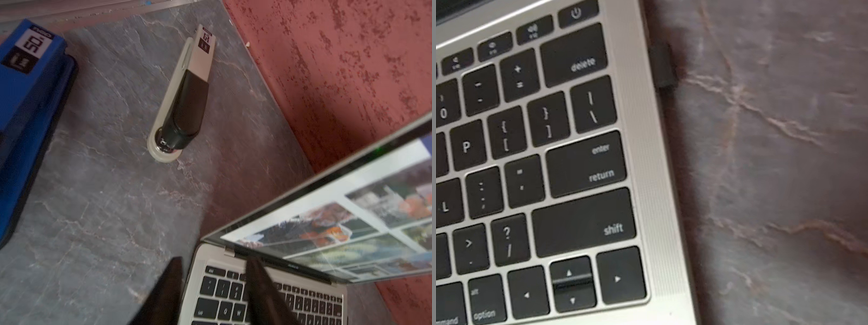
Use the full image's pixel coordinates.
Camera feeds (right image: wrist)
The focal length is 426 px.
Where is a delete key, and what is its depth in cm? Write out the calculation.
Location: (581, 57)
Opposite edges: (543, 66), (605, 44)
Size in pixels = sqrt((605 - 543)^2 + (66 - 44)^2) = 66 px
Real size ≈ 2.6 cm
Depth = focal length * real size / size in pixels = 426 * 2.6 / 66 = 16.8 cm
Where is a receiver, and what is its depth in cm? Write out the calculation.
Location: (665, 65)
Opposite edges: (658, 42), (667, 90)
Size in pixels = sqrt((667 - 658)^2 + (90 - 42)^2) = 49 px
Real size ≈ 1.6 cm
Depth = focal length * real size / size in pixels = 426 * 1.6 / 49 = 13.9 cm
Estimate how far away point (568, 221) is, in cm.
15.5
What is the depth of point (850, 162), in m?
0.13
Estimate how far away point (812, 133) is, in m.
0.14
